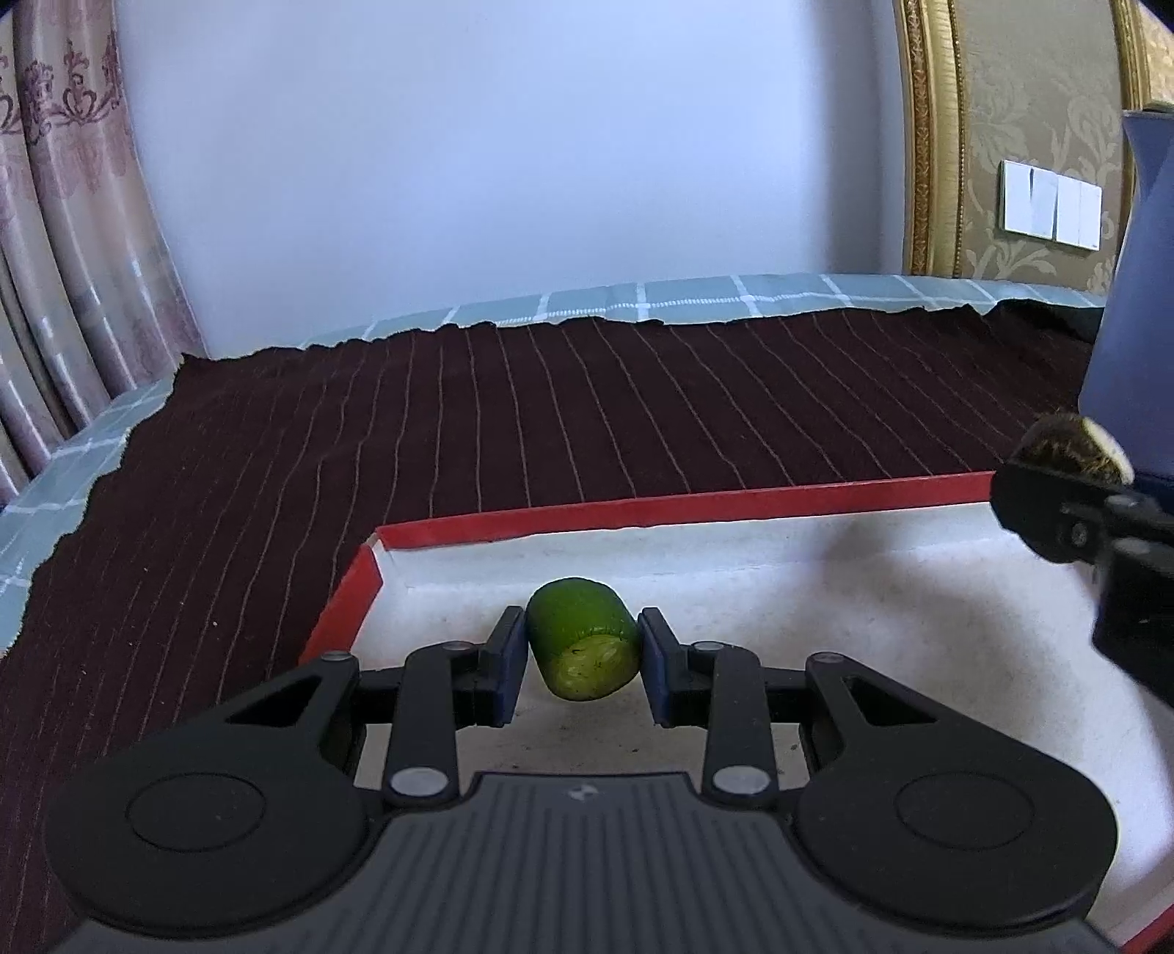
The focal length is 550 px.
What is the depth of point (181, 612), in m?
0.229
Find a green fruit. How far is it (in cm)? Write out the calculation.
Position in the image: (580, 630)
Opposite edges: (535, 657), (631, 616)
Size in the image = sqrt((631 - 535)^2 + (657 - 616)^2) = 104 px
True size: about 2.7 cm
Distance from the camera = focal length * true size / size in the image = 550 * 2.7 / 104 = 14.3 cm
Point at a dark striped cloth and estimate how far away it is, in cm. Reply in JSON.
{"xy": [202, 564], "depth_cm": 25.7}
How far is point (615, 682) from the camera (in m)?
0.132
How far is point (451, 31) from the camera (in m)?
0.524
